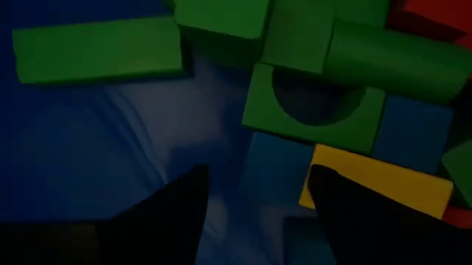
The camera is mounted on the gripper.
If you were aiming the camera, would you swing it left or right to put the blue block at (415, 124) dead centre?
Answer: Right.
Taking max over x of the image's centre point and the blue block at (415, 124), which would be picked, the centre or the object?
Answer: The object.
